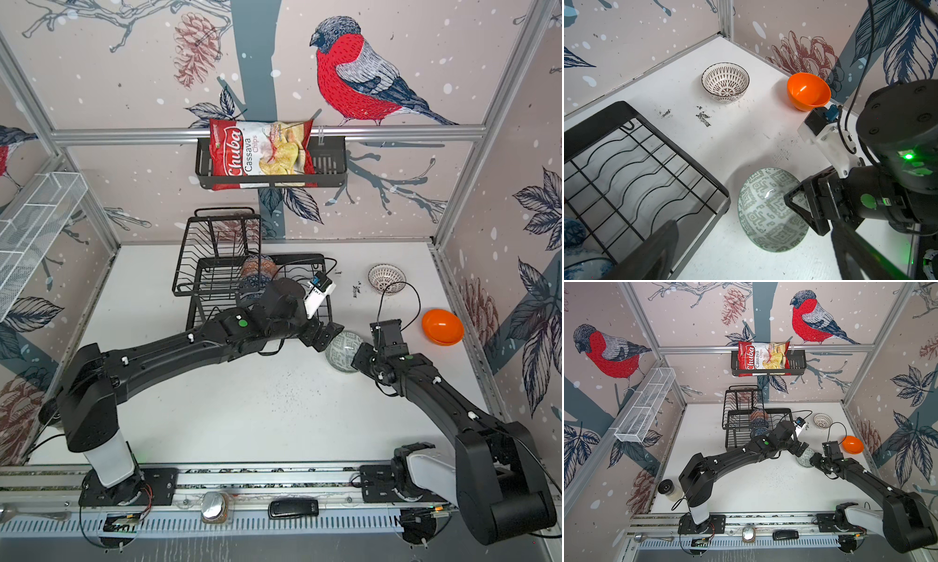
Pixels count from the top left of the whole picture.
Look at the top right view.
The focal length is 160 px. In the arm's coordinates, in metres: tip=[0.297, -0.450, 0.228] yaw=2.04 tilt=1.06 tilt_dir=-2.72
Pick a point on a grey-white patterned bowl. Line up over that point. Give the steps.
Grey-white patterned bowl: at (768, 210)
Where the gripper would land: (740, 243)
Error right in the image ≈ 0.049 m
Error up in the image ≈ 0.048 m
Image right, in the arm's axes = (cos(yaw), sin(yaw)) = (cos(2.04), sin(2.04)) = (-0.452, 0.892)
Image up, in the arm's axes = (-sin(yaw), cos(yaw)) = (-0.892, -0.452)
Move = error right × image right + error up × image up = 0.049 × (-0.452, 0.892) + 0.048 × (-0.892, -0.452) = (-0.065, 0.022) m
New position = tip + move = (0.297, -0.450) + (-0.065, 0.022) = (0.232, -0.428) m
Distance to move = √((-0.065)² + 0.022²) = 0.069 m
Lined up already (within 0.02 m)? 0.069 ≥ 0.02, so no
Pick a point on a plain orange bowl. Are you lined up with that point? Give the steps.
Plain orange bowl: at (808, 92)
Where the gripper would land: (740, 243)
Error right in the image ≈ 0.174 m
Error up in the image ≈ 0.328 m
Image right, in the arm's axes = (cos(yaw), sin(yaw)) = (cos(2.04), sin(2.04)) = (-0.452, 0.892)
Image up, in the arm's axes = (-sin(yaw), cos(yaw)) = (-0.892, -0.452)
Move = error right × image right + error up × image up = 0.174 × (-0.452, 0.892) + 0.328 × (-0.892, -0.452) = (-0.371, 0.007) m
New position = tip + move = (0.297, -0.450) + (-0.371, 0.007) = (-0.074, -0.443) m
Distance to move = √((-0.371)² + 0.007²) = 0.371 m
Lined up (within 0.02 m)? 0.371 ≥ 0.02, so no
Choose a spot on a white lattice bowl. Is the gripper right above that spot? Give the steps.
White lattice bowl: at (725, 82)
Where the gripper would land: (740, 243)
Error right in the image ≈ -0.056 m
Error up in the image ≈ 0.350 m
Image right, in the arm's axes = (cos(yaw), sin(yaw)) = (cos(2.04), sin(2.04)) = (-0.452, 0.892)
Image up, in the arm's axes = (-sin(yaw), cos(yaw)) = (-0.892, -0.452)
Move = error right × image right + error up × image up = -0.056 × (-0.452, 0.892) + 0.350 × (-0.892, -0.452) = (-0.287, -0.208) m
New position = tip + move = (0.297, -0.450) + (-0.287, -0.208) = (0.010, -0.658) m
Distance to move = √((-0.287)² + (-0.208)²) = 0.354 m
Lined up (within 0.02 m)? 0.354 ≥ 0.02, so no
